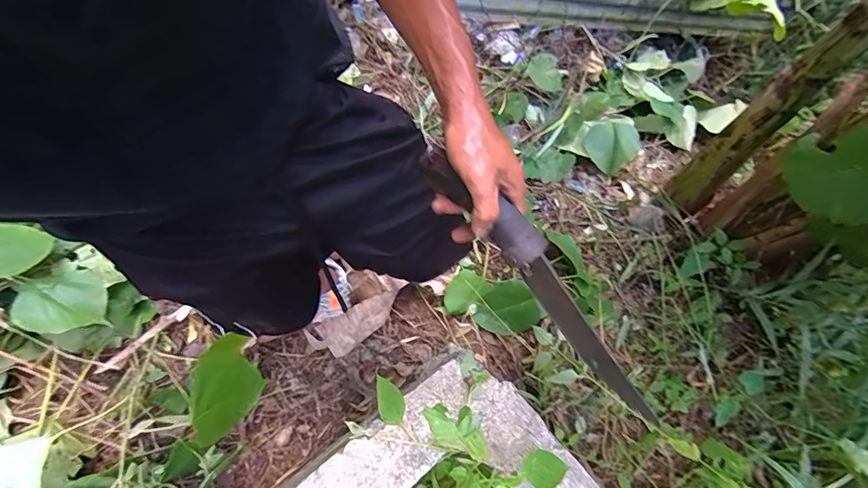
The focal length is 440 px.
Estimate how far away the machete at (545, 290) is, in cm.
47.4
